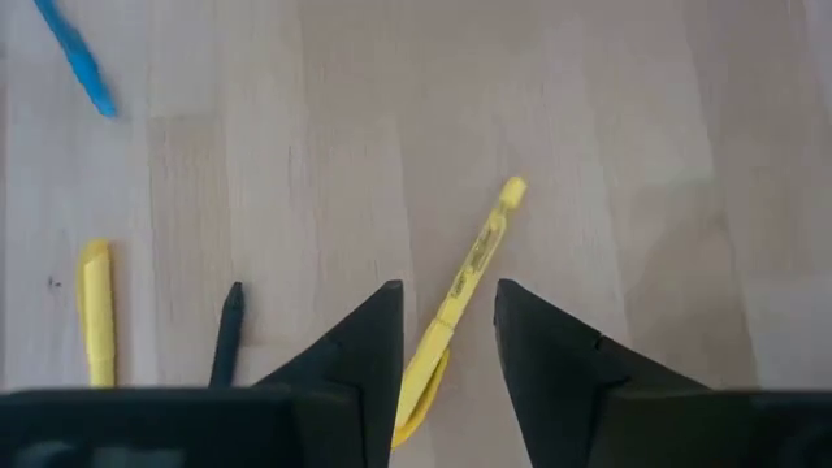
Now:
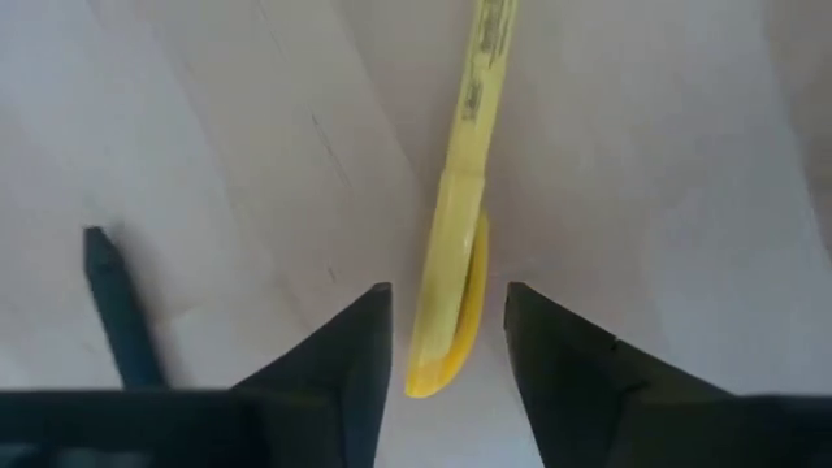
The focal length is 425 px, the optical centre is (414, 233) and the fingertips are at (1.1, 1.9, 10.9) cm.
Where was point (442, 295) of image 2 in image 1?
[409, 389]
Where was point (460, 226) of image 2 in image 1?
[431, 354]
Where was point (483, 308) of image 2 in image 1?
[430, 404]
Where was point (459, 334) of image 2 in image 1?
[412, 418]
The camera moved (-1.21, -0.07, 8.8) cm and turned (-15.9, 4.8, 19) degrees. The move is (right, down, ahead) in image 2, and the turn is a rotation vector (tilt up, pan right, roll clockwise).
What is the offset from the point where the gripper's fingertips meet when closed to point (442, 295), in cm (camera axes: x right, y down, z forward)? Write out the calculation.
Match in image 1: (409, 389)
Lens distortion: small
Corrected for the turn = (409, 389) rotated by (15.9, -4.8, -19) degrees = (404, 266)
Parallax in x = 404 - 442 = -38 px
Pixels from centre = 404 - 414 = -10 px
Depth = (focal length * move right - pixels from centre * move ahead) / parallax = (425 * (-1.21) - (-10) * 8.8) / (-38) = (-514.25 - (-88)) / (-38) = -426.25 / (-38) = 11.2 cm
Right of the camera = (x - centre x) * depth / focal length = (442 - 414) * 11.2 / 425 = 0.7 cm
Down from the camera = (y - centre y) * depth / focal length = (295 - 233) * 11.2 / 425 = 1.6 cm
Offset = (right, down, depth) - fingertips = (0.7, 1.6, 11.2) - (1.1, 1.9, 10.9) = (-0.4, -0.3, 0.3) cm
If I closed now, would that point be between the fingertips? yes
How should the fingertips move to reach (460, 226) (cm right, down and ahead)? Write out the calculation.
Match in image 1: (431, 354)
Lens distortion: small
Corrected for the turn = (431, 354) rotated by (15.9, -4.8, -19) degrees = (414, 229)
Parallax in x = 414 - 460 = -46 px
Pixels from centre = 414 - 414 = 0 px
Depth = (focal length * move right - pixels from centre * move ahead) / parallax = (425 * (-1.21) - 0 * 8.8) / (-46) = (-514.25 - 0) / (-46) = -514.25 / (-46) = 11.2 cm
Right of the camera = (x - centre x) * depth / focal length = (460 - 414) * 11.2 / 425 = 1.2 cm
Down from the camera = (y - centre y) * depth / focal length = (226 - 233) * 11.2 / 425 = -0.2 cm
Offset = (right, down, depth) - fingertips = (1.2, -0.2, 11.2) - (1.1, 1.9, 10.9) = (0.1, -2.1, 0.3) cm
If I closed now, would that point be between the fingertips? no
